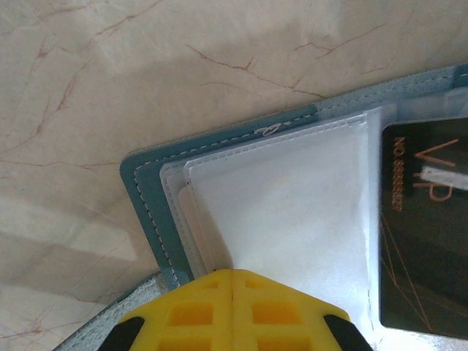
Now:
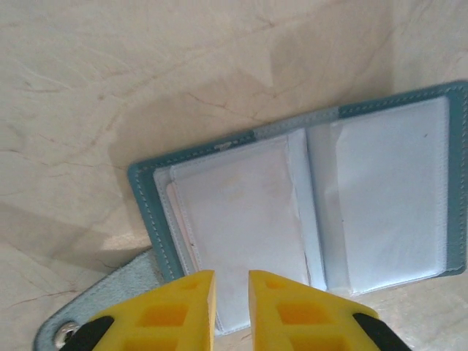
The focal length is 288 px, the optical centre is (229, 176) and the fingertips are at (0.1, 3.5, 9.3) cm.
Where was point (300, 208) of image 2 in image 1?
[371, 219]
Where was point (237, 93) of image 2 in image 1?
[269, 45]
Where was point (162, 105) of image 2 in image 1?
[148, 67]
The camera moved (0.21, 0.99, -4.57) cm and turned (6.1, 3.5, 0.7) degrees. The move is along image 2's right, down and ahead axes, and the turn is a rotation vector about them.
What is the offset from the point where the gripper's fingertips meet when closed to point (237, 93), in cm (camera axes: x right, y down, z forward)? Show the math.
In image 1: (269, 45)
Lens distortion: small
Without the rotation = (269, 45) rotated by (-6.1, -3.5, -0.7) degrees = (249, 81)
Disparity in x = 249 − 237 = 12 px
Pixels from centre = 249 − 229 = 20 px
Depth = (focal length × move right − pixels from centre × move ahead) ÷ disparity = (288 × 0.21 − 20 × (-4.57)) ÷ 12 = (60.48 − (-91.4)) ÷ 12 = 151.88 ÷ 12 = 12.7 cm
Right of the camera = (x − centre x) × depth ÷ focal length = (237 − 229) × 12.7 ÷ 288 = 0.4 cm
Down from the camera = (y − centre y) × depth ÷ focal length = (93 − 176) × 12.7 ÷ 288 = -3.7 cm
From the fingertips = (right, down, depth) − fingertips = (0.4, -3.7, 12.7) − (0.1, 3.5, 9.3) = (0.3, -7.2, 3.4) cm
Would closing now pinch that exact spot? no
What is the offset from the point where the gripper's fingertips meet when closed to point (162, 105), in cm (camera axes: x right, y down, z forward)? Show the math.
In image 1: (148, 67)
Lens distortion: small
Without the rotation = (148, 67) rotated by (-6.1, -3.5, -0.7) degrees = (131, 100)
Disparity in x = 131 − 162 = -31 px
Pixels from centre = 131 − 229 = -98 px
Depth = (focal length × move right − pixels from centre × move ahead) ÷ disparity = (288 × 0.21 − (-98) × (-4.57)) ÷ (-31) = (60.48 − 447.86) ÷ (-31) = -387.38 ÷ (-31) = 12.5 cm
Right of the camera = (x − centre x) × depth ÷ focal length = (162 − 229) × 12.5 ÷ 288 = -2.9 cm
Down from the camera = (y − centre y) × depth ÷ focal length = (105 − 176) × 12.5 ÷ 288 = -3.1 cm
From the fingertips = (right, down, depth) − fingertips = (-2.9, -3.1, 12.5) − (0.1, 3.5, 9.3) = (-3.0, -6.6, 3.2) cm
Would closing now pinch that exact spot? no
